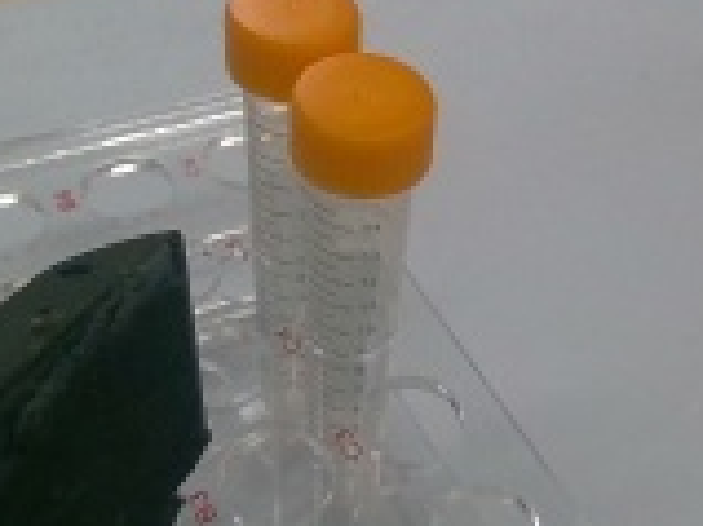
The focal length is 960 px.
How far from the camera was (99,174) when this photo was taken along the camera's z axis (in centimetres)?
20.0

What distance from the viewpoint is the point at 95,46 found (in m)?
0.348

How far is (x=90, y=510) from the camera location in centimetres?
7.7

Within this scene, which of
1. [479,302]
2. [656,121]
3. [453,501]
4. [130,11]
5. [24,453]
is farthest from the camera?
[130,11]

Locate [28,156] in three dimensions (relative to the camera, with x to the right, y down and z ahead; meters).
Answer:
(-0.061, -0.021, 0.201)

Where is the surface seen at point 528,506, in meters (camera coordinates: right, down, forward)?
(0.029, 0.039, 0.153)

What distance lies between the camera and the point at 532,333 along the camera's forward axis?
0.873 ft

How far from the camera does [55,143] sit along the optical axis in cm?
20.3

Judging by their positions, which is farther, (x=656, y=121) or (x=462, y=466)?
(x=656, y=121)

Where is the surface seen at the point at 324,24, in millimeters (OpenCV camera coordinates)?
(-3, -37, 152)

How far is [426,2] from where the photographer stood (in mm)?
379

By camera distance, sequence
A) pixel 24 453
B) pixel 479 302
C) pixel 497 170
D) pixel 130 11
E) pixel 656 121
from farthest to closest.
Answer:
1. pixel 130 11
2. pixel 656 121
3. pixel 497 170
4. pixel 479 302
5. pixel 24 453

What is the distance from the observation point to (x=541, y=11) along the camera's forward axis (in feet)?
1.247

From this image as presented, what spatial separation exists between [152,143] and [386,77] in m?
0.079

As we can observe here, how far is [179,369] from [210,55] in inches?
10.76

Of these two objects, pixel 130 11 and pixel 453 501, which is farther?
pixel 130 11

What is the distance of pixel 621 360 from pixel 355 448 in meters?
0.124

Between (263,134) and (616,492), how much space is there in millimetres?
131

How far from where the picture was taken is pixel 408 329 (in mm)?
177

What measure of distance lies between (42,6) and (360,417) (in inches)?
10.03

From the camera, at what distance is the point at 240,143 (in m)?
0.209

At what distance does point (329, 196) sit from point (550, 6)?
27.0 centimetres
